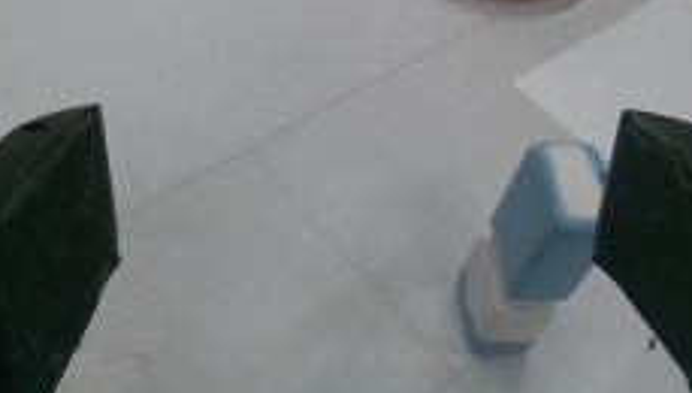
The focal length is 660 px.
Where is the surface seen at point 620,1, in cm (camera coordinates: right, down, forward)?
(11.1, -7.9, 27.1)

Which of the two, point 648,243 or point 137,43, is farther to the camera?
point 137,43

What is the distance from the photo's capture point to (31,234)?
7.8 centimetres

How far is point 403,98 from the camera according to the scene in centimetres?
22.6

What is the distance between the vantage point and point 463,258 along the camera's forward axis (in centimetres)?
19.0

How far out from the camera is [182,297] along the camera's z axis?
172mm

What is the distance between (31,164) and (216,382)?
93mm

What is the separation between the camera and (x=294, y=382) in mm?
162

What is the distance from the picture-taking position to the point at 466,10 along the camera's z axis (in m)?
0.257

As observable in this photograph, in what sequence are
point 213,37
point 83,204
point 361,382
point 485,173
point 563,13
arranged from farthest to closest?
point 563,13 → point 213,37 → point 485,173 → point 361,382 → point 83,204

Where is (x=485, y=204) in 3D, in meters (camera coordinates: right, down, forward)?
(0.042, 0.002, 0.203)

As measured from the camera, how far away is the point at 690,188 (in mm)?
85

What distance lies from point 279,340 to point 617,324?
0.305ft

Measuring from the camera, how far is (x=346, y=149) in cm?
20.9

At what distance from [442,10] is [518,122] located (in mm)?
60

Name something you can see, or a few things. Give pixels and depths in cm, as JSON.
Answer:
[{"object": "stamp", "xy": [527, 249], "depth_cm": 13.9}]

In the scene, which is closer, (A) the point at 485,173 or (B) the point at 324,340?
(B) the point at 324,340

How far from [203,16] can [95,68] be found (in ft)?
0.147
